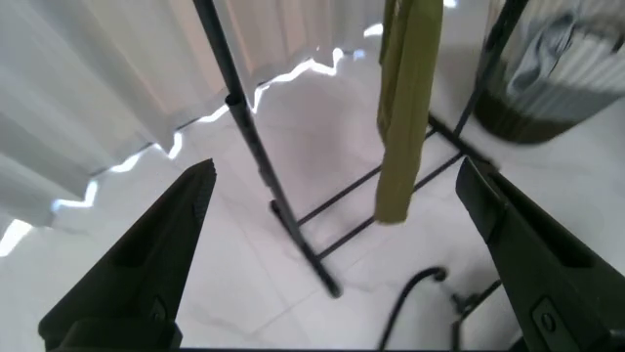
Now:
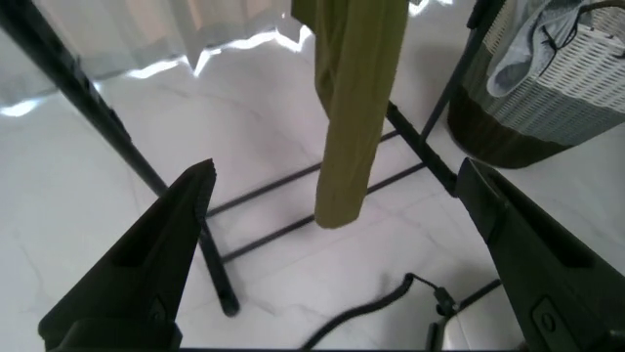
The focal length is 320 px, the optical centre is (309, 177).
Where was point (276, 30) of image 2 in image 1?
[311, 60]
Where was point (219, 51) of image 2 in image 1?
[267, 86]
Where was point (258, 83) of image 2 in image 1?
[307, 109]
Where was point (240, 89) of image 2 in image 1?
[294, 116]
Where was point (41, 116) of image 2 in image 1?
[142, 167]
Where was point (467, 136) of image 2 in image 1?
[492, 126]
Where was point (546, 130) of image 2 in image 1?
[559, 113]
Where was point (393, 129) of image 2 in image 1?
[431, 127]
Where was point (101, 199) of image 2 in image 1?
[211, 226]
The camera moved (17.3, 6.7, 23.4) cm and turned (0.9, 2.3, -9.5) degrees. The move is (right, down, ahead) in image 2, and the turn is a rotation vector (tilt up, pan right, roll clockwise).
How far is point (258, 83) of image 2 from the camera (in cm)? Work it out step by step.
In image 1: (307, 109)
Lens distortion: small
Corrected for the turn = (307, 109) rotated by (-0.9, -2.3, 9.5) degrees = (305, 114)
Parallax in x = 305 - 258 = 47 px
Pixels from centre = 305 - 309 = -4 px
Depth = (focal length * move right - pixels from centre * move ahead) / parallax = (320 * 17.3 - (-4) * 23.4) / 47 = (5536 - (-93.6)) / 47 = 5629.6 / 47 = 119.8 cm
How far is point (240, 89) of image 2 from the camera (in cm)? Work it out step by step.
In image 1: (294, 116)
Lens distortion: small
Corrected for the turn = (294, 116) rotated by (-0.9, -2.3, 9.5) degrees = (291, 118)
Parallax in x = 291 - 240 = 51 px
Pixels from centre = 291 - 309 = -18 px
Depth = (focal length * move right - pixels from centre * move ahead) / parallax = (320 * 17.3 - (-18) * 23.4) / 51 = (5536 - (-421.2)) / 51 = 5957.2 / 51 = 116.8 cm
